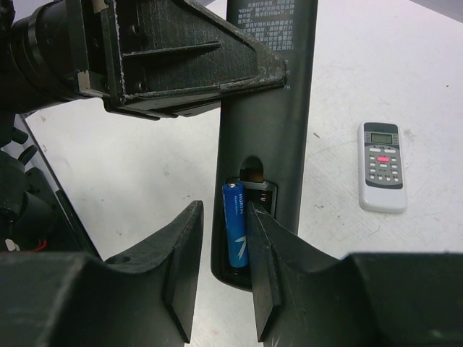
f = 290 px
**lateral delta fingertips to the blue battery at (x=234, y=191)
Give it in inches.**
0.2 in right.

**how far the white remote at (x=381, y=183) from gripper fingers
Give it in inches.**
11.2 in.

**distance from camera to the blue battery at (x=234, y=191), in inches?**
5.4 in.

